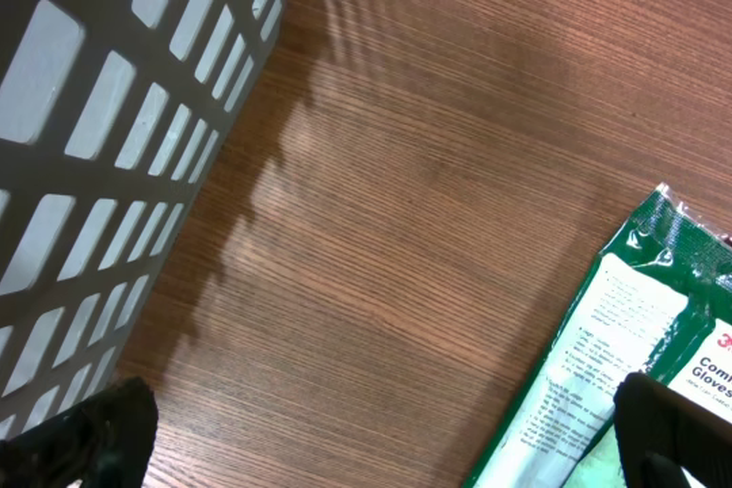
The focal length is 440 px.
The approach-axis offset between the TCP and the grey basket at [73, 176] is 3 centimeters.
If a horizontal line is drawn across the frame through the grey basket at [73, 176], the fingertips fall below it.
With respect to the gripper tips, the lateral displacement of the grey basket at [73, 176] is 8 centimeters left.
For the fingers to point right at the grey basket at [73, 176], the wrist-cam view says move up.
